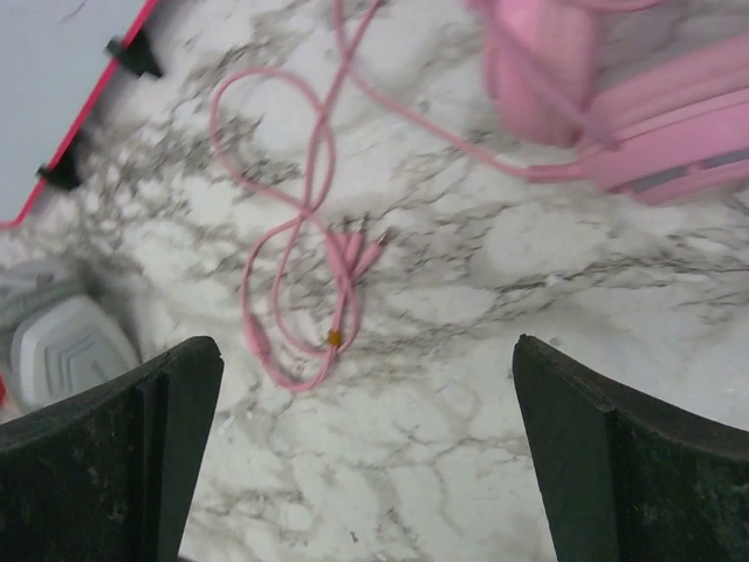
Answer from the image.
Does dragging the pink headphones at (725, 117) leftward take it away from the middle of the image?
No
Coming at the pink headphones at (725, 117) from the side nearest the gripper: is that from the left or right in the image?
Left
